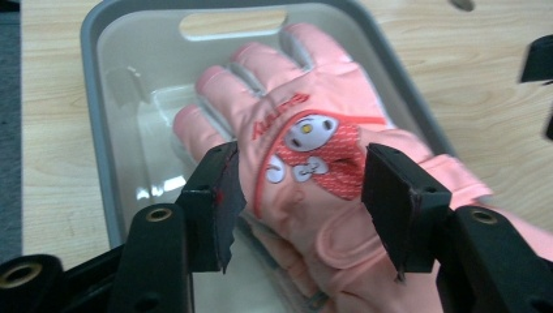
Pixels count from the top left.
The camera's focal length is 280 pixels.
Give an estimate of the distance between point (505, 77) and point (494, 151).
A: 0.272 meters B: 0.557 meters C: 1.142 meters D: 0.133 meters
D

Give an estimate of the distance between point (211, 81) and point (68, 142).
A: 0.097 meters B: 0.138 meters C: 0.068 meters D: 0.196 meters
B

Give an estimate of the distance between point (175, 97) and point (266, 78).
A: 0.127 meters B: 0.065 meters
A

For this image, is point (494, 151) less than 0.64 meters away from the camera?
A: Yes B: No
A

